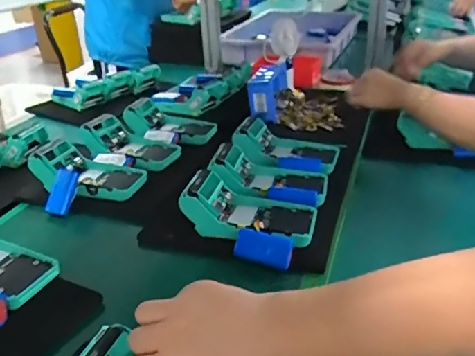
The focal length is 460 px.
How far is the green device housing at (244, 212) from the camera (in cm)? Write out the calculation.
Edge pixels: (180, 194), (311, 241)
True size ~ 18.2 cm
Size in the image = sqrt((311 - 180)**2 + (241 - 194)**2) = 139 px
Depth = focal length * true size / size in the image = 460 * 18.2 / 139 = 60.2 cm
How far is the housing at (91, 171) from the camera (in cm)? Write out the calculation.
Edge pixels: (29, 156), (133, 195)
True size ~ 17.6 cm
Size in the image = sqrt((133 - 29)**2 + (195 - 156)**2) = 111 px
Depth = focal length * true size / size in the image = 460 * 17.6 / 111 = 72.9 cm
